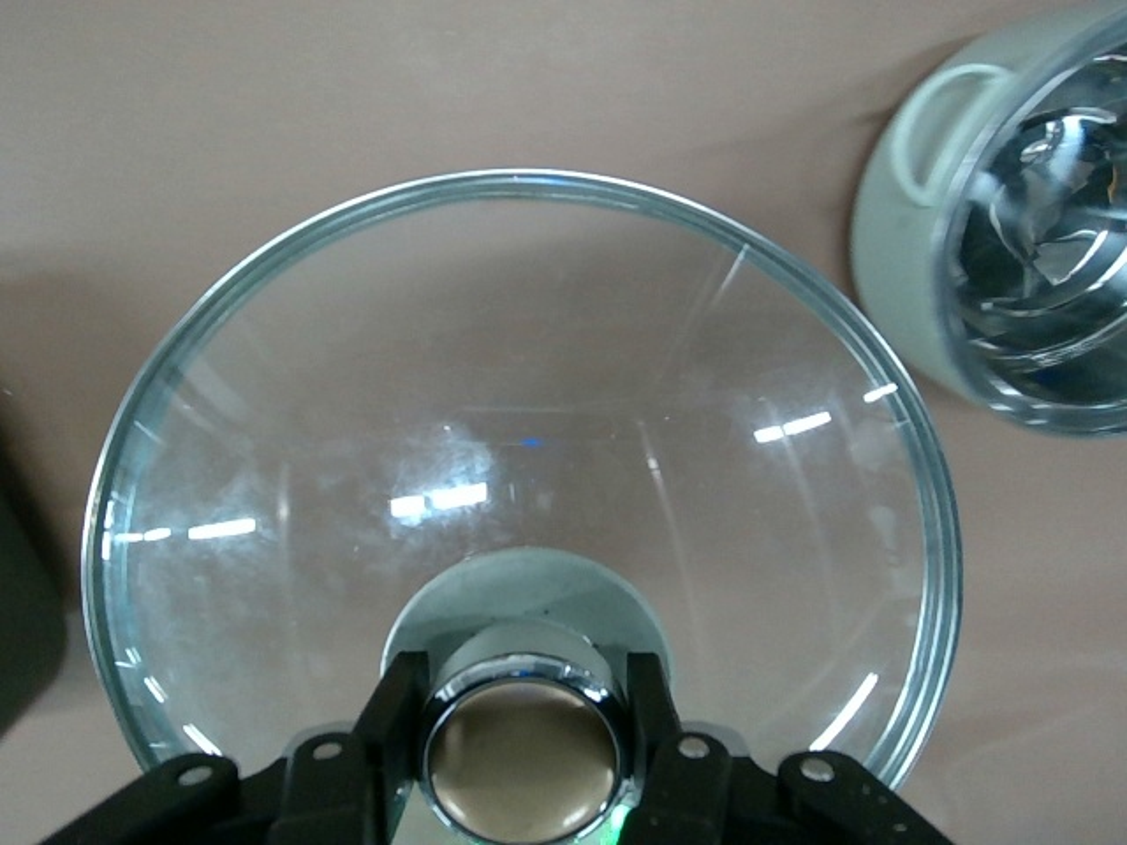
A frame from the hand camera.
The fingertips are thirty-eight centimetres off the tabletop.
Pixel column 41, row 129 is zero centimetres above the tabletop.
